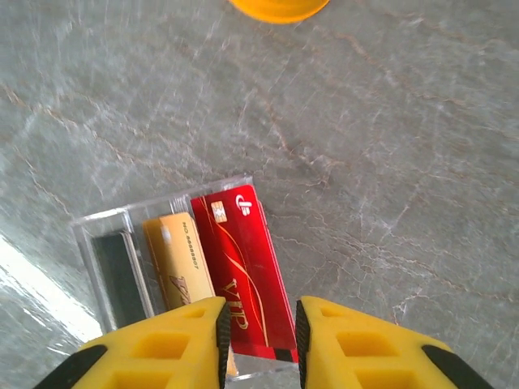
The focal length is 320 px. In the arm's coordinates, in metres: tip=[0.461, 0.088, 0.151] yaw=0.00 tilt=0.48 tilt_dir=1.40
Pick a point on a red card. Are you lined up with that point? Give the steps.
Red card: at (243, 259)
Spot straight below the gripper: (251, 264)
Gap right in the picture ≈ -0.004 m
Gap up in the picture ≈ 0.001 m
Picture right, in the arm's axes = (cos(yaw), sin(yaw)) = (cos(0.00), sin(0.00)) = (1.000, 0.000)
Picture up, in the arm's axes = (-sin(yaw), cos(yaw)) = (0.000, 1.000)
Move = gap right · picture right + gap up · picture up = -0.004 · (1.000, 0.000) + 0.001 · (0.000, 1.000) = (-0.004, 0.001) m
Target = tip + move = (0.461, 0.088) + (-0.004, 0.001) = (0.457, 0.089) m
Distance to move = √((-0.004)² + 0.001²) = 0.004 m
Lined up (within 0.02 m)? 0.004 < 0.02, so yes
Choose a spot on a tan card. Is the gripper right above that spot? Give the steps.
Tan card: at (180, 262)
Spot straight below the gripper: (251, 264)
Gap right in the picture ≈ -0.038 m
Gap up in the picture ≈ -0.002 m
Picture right, in the arm's axes = (cos(yaw), sin(yaw)) = (cos(0.00), sin(0.00)) = (1.000, 0.000)
Picture up, in the arm's axes = (-sin(yaw), cos(yaw)) = (0.000, 1.000)
Move = gap right · picture right + gap up · picture up = -0.038 · (1.000, 0.000) + (-0.002) · (0.000, 1.000) = (-0.038, -0.002) m
Target = tip + move = (0.461, 0.088) + (-0.038, -0.002) = (0.423, 0.086) m
Distance to move = √((-0.038)² + (-0.002)²) = 0.038 m
Lined up (within 0.02 m)? 0.038 ≥ 0.02, so no
